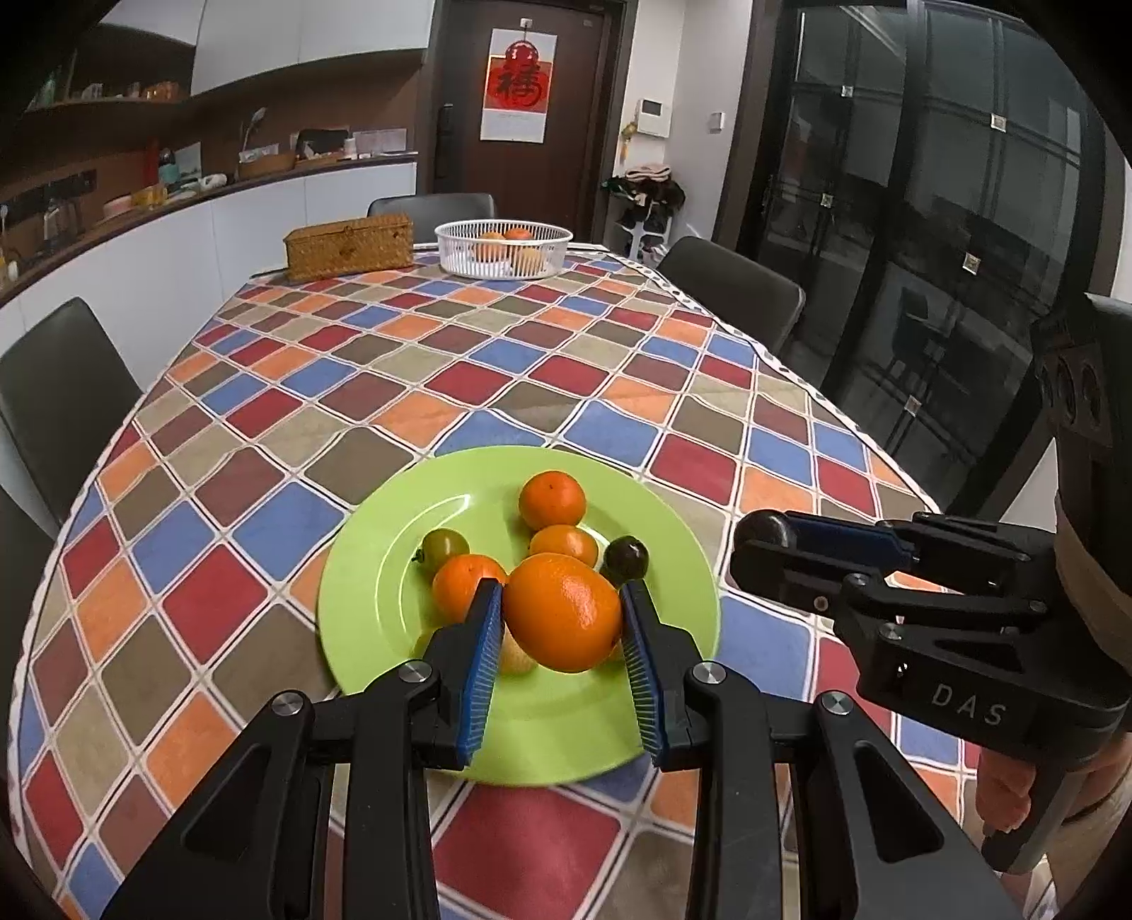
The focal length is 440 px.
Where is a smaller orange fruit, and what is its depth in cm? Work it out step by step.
Location: (458, 579)
Edge pixels: (436, 606), (491, 559)
Size in the image = sqrt((491 - 436)**2 + (606 - 559)**2) = 72 px
True size ~ 3.6 cm
Depth = focal length * true size / size in the image = 440 * 3.6 / 72 = 22.0 cm
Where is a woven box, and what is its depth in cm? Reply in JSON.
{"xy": [367, 244], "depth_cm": 67.0}
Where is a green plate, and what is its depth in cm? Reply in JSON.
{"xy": [556, 726], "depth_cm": 17.5}
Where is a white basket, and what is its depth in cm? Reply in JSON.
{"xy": [465, 253], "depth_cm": 68.2}
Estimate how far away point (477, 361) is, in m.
0.447
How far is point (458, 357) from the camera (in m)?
0.451
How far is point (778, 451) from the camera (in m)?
0.387
